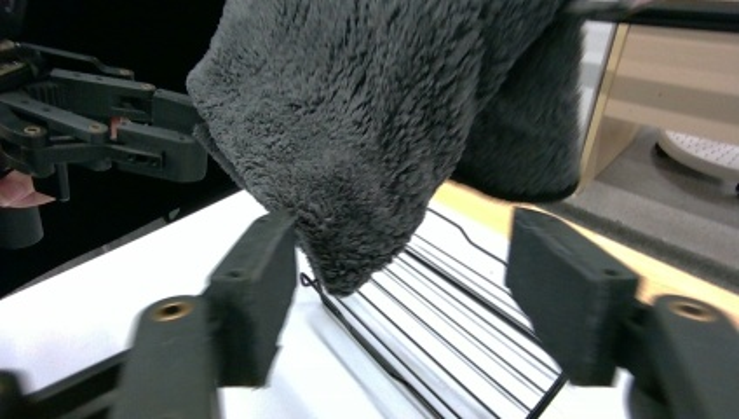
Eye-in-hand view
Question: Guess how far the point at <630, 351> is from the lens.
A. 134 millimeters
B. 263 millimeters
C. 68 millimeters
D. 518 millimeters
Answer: C. 68 millimeters

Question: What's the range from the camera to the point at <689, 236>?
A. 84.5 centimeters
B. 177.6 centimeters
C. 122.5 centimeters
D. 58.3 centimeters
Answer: C. 122.5 centimeters

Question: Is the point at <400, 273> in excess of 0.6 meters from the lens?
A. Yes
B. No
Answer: B. No

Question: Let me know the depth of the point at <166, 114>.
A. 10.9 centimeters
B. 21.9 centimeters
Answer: B. 21.9 centimeters

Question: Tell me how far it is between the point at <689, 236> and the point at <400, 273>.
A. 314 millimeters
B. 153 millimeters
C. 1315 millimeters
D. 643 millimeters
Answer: C. 1315 millimeters

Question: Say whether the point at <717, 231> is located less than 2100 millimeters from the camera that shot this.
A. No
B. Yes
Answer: B. Yes

